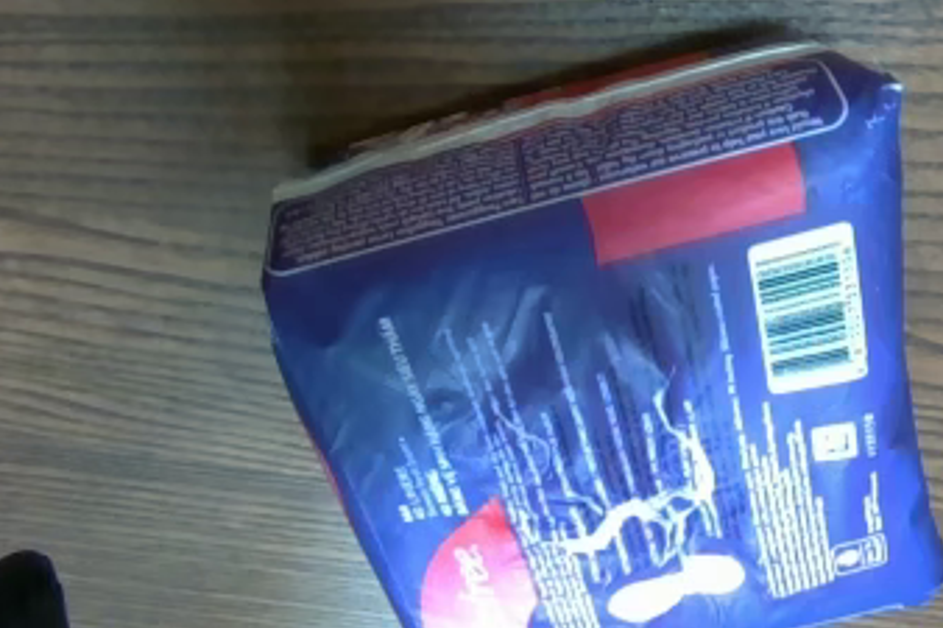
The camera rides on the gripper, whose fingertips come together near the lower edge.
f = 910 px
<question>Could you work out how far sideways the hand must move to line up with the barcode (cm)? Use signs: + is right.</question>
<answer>5.1</answer>
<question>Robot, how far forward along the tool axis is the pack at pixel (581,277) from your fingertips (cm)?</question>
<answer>7.3</answer>
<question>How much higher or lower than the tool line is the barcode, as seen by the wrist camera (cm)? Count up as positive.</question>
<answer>0.5</answer>
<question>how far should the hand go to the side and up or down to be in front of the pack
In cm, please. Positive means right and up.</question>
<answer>1.2, 0.3</answer>
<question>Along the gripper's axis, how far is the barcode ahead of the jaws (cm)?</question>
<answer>7.4</answer>
